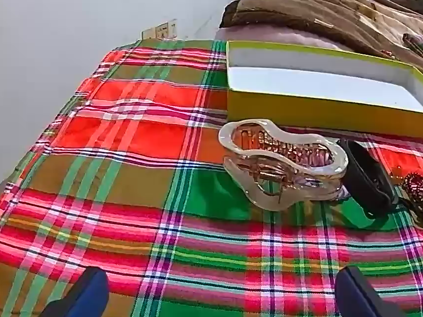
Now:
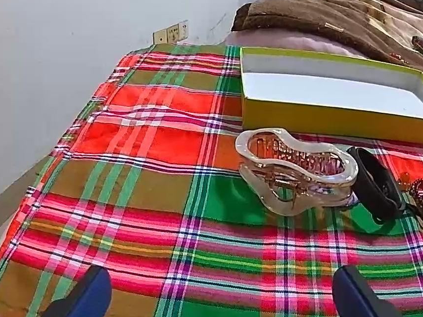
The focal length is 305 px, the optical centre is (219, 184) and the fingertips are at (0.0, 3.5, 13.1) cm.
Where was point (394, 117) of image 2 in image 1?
[385, 110]
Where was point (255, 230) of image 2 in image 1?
[240, 225]
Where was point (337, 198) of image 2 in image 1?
[326, 192]
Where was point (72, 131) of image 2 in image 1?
[54, 126]
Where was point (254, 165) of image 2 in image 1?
[238, 158]
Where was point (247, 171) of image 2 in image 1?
[231, 165]
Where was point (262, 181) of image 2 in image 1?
[247, 175]
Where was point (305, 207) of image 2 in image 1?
[293, 202]
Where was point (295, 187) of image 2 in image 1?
[281, 179]
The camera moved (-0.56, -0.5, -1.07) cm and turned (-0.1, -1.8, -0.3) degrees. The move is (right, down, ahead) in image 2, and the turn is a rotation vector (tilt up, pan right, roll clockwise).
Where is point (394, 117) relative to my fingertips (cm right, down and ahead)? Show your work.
Match in image 1: (385, 110)
Lens distortion: too large to triangulate
Depth by eye ≈ 26.1 cm
Right of the camera ≈ 17.3 cm
Down from the camera ≈ -6.7 cm
Offset = (right, down, depth) − fingertips = (17.3, -6.7, 26.1) − (0.0, 3.5, 13.1) = (17.3, -10.2, 13.0) cm
Between the fingers? no
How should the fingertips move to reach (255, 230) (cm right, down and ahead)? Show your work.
Match in image 1: (240, 225)
Lens distortion: small
With the camera's turn undone = (240, 225) rotated by (0.1, 1.8, 0.3) degrees = (249, 225)
Shift in x = 249 − 255 = -6 px, too small to triangulate
Depth by eye ≈ 20.5 cm
Right of the camera = (x − centre x) × depth ÷ focal length = (255 − 219) × 20.5 ÷ 305 = 2.4 cm
Down from the camera = (y − centre y) × depth ÷ focal length = (230 − 184) × 20.5 ÷ 305 = 3.1 cm
Offset = (right, down, depth) − fingertips = (2.4, 3.1, 20.5) − (0.0, 3.5, 13.1) = (2.4, -0.4, 7.4) cm
Between the fingers? no
